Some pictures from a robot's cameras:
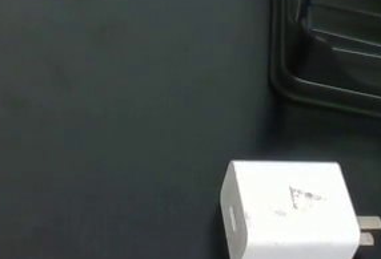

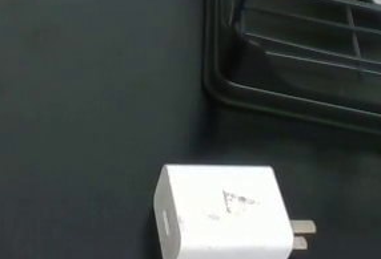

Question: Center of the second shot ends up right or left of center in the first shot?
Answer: Right.

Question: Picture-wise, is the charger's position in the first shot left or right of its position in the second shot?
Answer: Right.

